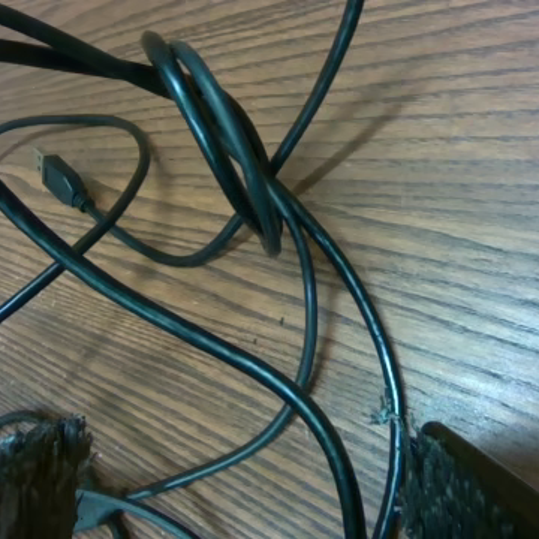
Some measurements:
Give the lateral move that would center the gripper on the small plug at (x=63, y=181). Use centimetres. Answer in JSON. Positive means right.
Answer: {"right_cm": -9.1}
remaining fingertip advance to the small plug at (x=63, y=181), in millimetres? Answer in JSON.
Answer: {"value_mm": 153}
